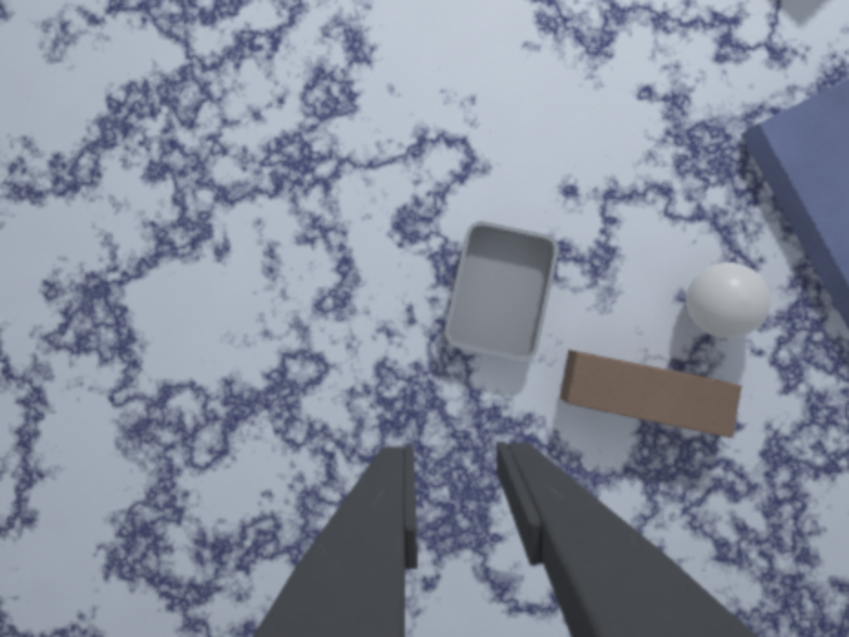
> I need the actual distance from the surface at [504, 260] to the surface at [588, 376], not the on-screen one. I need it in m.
0.08
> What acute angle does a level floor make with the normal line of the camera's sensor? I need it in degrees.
88
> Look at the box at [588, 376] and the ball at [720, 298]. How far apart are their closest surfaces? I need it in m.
0.02
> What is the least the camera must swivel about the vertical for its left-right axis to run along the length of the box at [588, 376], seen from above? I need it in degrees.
11
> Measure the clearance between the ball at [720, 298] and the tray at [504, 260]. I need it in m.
0.07
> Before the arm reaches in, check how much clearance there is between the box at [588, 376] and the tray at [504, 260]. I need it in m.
0.02
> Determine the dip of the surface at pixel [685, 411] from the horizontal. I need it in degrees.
0
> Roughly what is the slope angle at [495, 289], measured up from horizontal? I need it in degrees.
0
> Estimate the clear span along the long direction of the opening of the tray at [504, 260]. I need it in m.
0.07
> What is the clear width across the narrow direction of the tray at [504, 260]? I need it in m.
0.05
